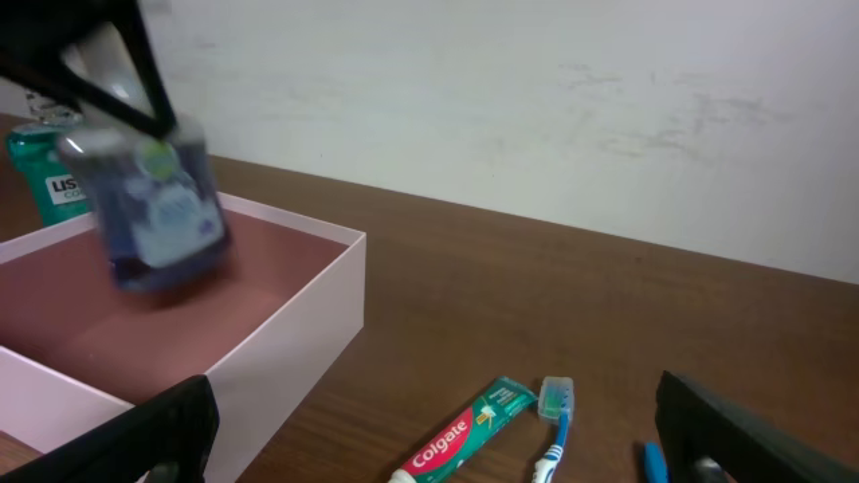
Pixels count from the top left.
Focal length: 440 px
(1) Is a rightward move in the image the correct choice for getting from the toothpaste tube @ (x=434, y=463) to the teal mouthwash bottle @ (x=55, y=188)? Format: JSON
Solution: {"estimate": "no"}
(2) If this image were rotated a full 360 degrees, on which side of the toothpaste tube @ (x=434, y=463) would the teal mouthwash bottle @ (x=55, y=188) be, left or right? Format: JSON
Solution: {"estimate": "left"}
